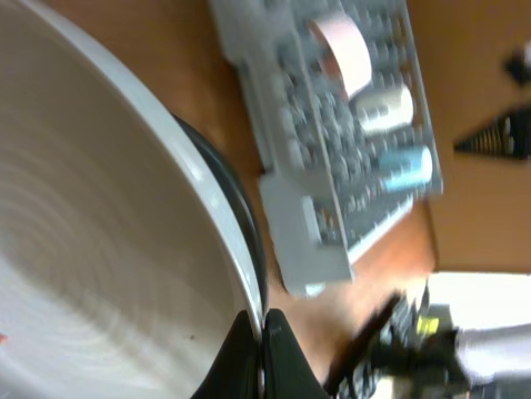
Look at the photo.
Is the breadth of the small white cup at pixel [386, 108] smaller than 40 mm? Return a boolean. False
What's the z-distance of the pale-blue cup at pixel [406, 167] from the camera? Around 689 mm.
